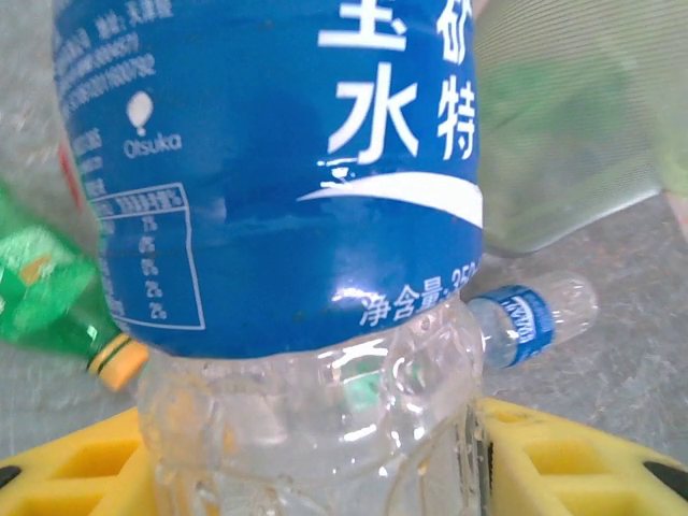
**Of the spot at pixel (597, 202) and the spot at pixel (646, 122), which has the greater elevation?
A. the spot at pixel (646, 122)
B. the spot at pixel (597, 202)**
A.

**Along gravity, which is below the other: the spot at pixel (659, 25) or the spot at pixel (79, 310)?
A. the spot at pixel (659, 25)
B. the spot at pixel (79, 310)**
B.

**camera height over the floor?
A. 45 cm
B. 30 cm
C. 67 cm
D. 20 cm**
B.

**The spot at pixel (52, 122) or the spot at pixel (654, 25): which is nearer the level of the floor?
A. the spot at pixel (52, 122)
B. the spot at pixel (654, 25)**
A.

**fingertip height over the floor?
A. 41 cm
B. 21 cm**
B.

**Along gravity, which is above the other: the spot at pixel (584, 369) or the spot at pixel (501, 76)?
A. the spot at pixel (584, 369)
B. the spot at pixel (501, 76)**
B.

